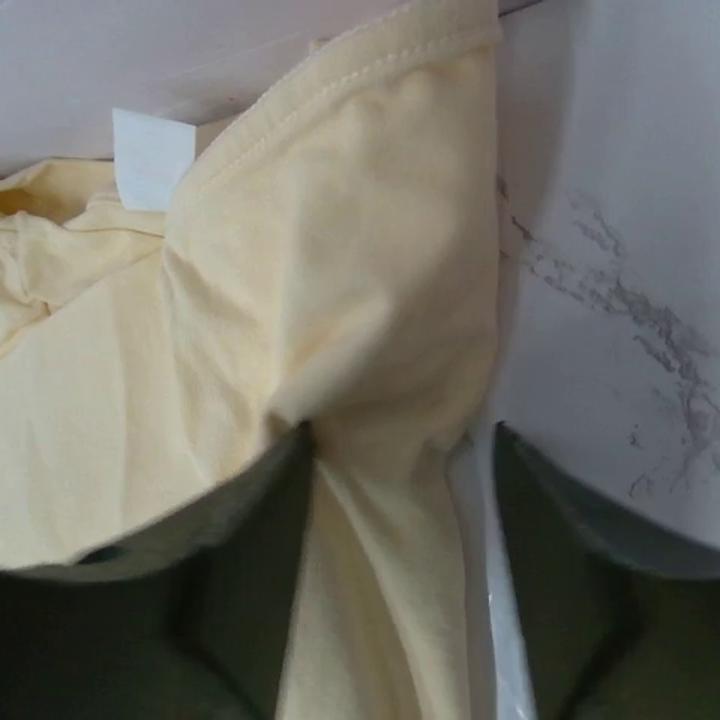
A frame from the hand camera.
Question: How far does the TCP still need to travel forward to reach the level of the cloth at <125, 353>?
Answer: About 5.6 centimeters.

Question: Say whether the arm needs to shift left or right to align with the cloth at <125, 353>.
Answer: Left, as far as I can tell.

